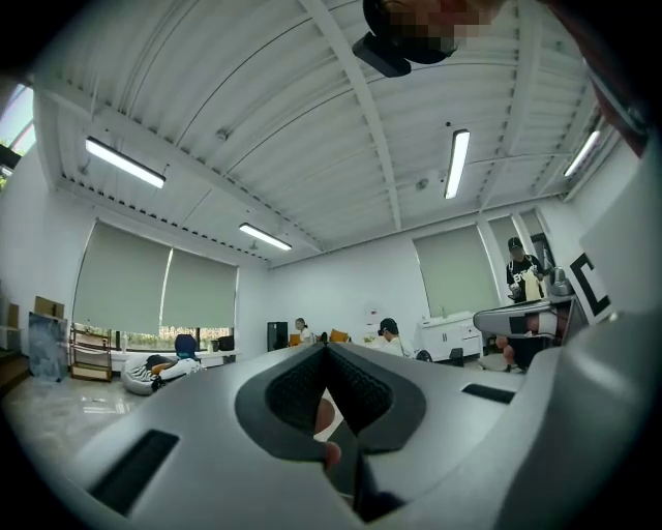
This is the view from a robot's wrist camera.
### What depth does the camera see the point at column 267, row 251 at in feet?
Somewhere near 12.6 ft.

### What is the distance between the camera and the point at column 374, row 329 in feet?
It's about 9.6 ft away.

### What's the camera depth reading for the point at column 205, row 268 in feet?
Somewhere near 9.8 ft.

